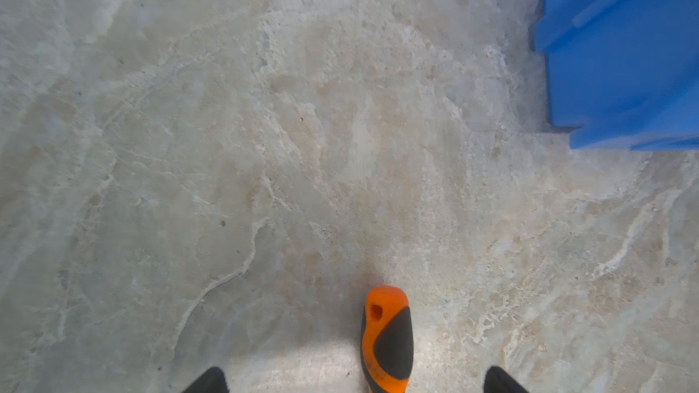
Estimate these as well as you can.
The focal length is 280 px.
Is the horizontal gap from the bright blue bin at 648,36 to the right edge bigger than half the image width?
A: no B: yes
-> A
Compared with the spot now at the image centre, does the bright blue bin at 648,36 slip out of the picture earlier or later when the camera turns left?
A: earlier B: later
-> A
